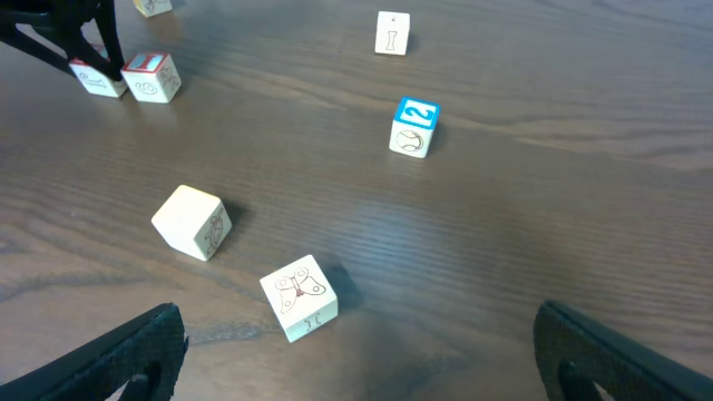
lateral delta fingertips to the white block at pixel (x=298, y=290)
[centimeters] Number only. Count right as positive.
Answer:
-2.8
Say the depth of the white block at pixel (x=298, y=290). [centimeters] Number only.
Answer:
18.4
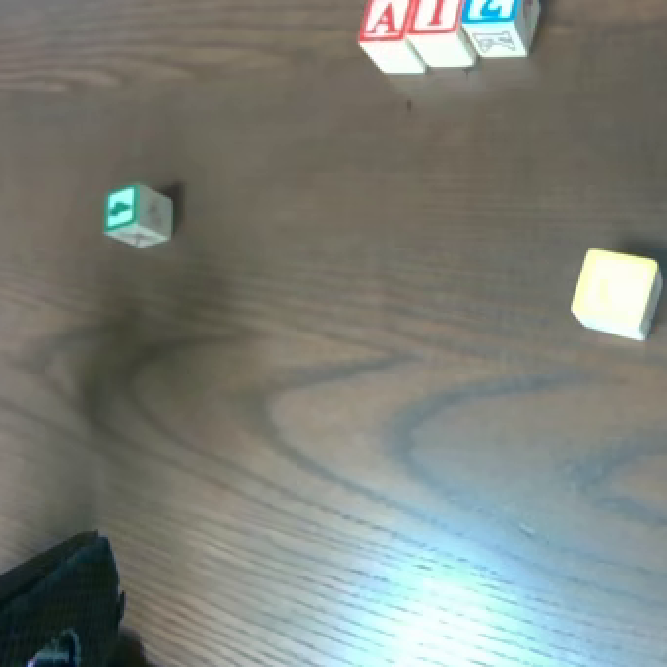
lateral delta fingertips to the pale yellow block at pixel (x=622, y=282)
[centimeters] Number only. Count right as positive.
Answer:
8.3
Say the depth of the green-marked cube at pixel (x=136, y=205). [centimeters] Number only.
Answer:
39.8
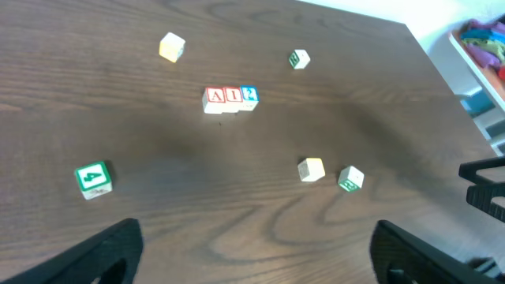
lateral delta fingertips to the plain cream cube at pixel (x=311, y=169)
[centimeters] Number only. Use signs: + is right.
Answer:
9.1
Say the depth of the plain cream cube at pixel (x=311, y=169). [centimeters] Number only.
Answer:
41.1
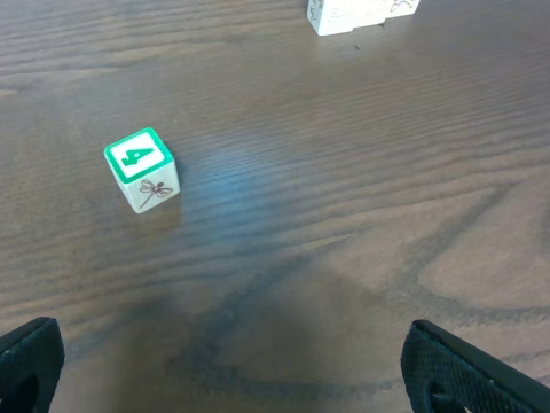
lateral delta fingertips to the butterfly block at pixel (x=139, y=156)
[centimeters] Number only. Count right as positive.
Answer:
-4.8
Say the depth of the butterfly block at pixel (x=139, y=156). [centimeters] Number only.
Answer:
19.8
